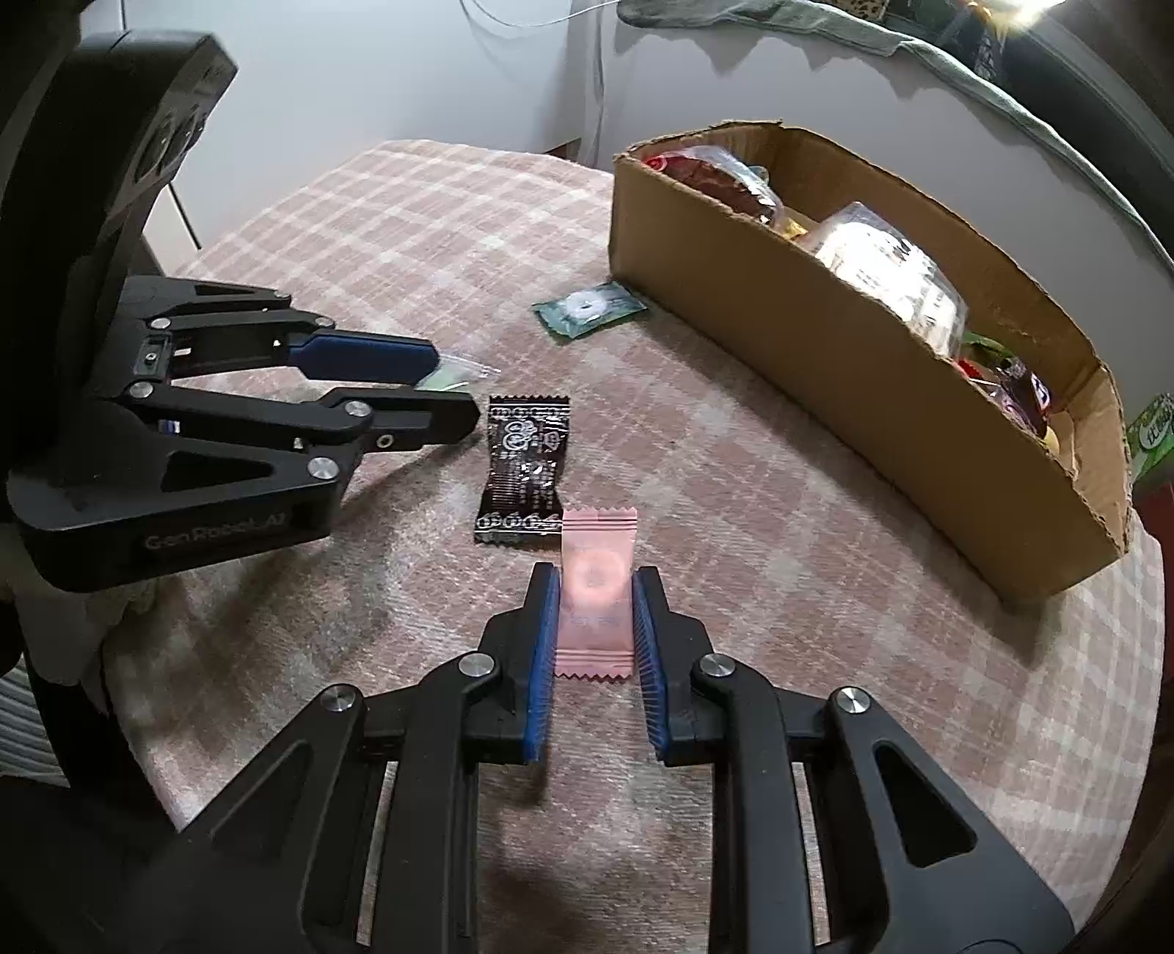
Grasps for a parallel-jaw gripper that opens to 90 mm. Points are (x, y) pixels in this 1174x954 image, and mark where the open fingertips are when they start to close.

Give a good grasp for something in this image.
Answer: [[464, 450], [591, 447]]

